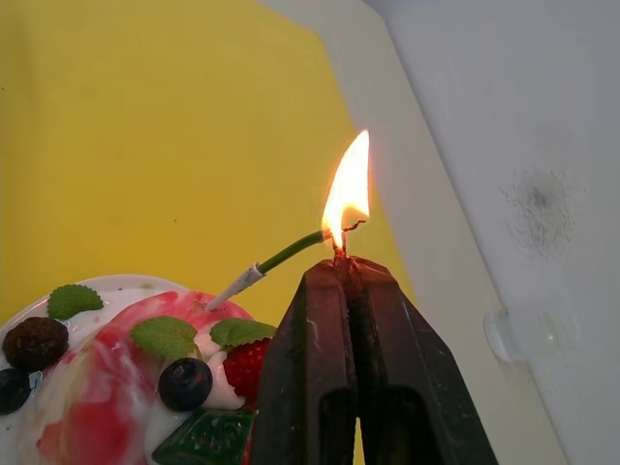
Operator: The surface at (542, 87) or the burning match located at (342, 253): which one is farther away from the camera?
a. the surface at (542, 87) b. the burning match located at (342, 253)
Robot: a
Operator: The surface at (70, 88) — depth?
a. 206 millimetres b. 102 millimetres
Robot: a
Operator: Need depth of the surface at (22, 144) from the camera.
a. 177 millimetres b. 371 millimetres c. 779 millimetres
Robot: a
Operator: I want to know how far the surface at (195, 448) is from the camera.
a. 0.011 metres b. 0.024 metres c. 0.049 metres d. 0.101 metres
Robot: d
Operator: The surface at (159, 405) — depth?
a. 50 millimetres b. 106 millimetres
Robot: b
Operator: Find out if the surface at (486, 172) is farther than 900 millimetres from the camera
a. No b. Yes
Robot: a
